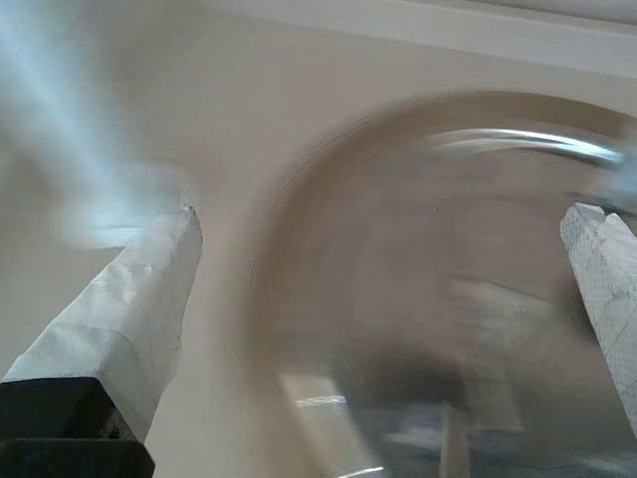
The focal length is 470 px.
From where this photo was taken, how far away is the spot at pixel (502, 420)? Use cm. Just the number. 19.5
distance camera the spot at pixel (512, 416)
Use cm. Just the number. 19.5
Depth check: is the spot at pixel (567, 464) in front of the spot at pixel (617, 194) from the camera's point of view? Yes.
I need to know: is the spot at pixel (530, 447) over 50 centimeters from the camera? No.
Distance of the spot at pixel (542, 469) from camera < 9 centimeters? No.
